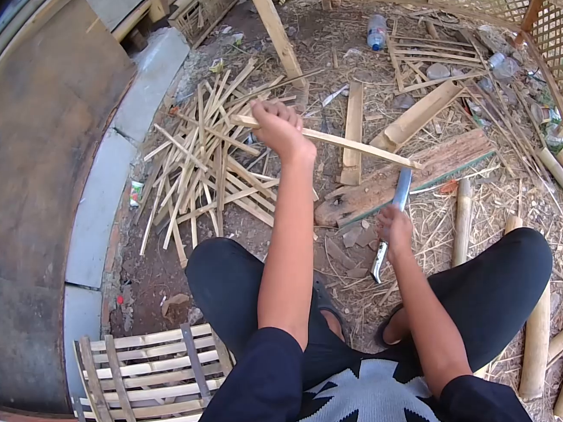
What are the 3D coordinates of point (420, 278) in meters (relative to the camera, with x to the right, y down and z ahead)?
(0.256, 0.125, 0.430)

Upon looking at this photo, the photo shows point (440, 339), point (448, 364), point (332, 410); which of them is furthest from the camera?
point (440, 339)

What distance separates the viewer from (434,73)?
35.56 inches

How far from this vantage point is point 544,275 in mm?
263

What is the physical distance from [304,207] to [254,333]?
192 mm

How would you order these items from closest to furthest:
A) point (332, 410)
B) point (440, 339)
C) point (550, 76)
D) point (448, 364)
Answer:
point (332, 410), point (448, 364), point (440, 339), point (550, 76)

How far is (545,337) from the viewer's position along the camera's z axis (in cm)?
40.5

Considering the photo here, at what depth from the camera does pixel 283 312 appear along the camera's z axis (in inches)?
13.60

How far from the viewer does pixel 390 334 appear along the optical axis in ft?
1.982

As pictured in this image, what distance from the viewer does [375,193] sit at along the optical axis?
778mm

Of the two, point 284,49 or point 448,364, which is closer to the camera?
point 448,364

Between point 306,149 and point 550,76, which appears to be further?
point 550,76

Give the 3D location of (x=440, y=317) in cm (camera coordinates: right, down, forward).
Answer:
(25.8, 17.6, 35.3)

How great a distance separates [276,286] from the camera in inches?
13.96

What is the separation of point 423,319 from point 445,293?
0.102 meters

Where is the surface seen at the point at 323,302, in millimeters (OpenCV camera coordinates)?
(109, 248, 679)

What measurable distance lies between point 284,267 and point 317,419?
0.211m

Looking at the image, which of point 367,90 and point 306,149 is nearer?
point 306,149

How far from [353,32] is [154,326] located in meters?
1.613

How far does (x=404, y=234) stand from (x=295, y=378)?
36.7cm

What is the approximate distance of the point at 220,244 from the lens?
404mm

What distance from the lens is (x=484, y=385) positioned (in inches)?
8.50

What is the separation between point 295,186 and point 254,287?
0.506ft
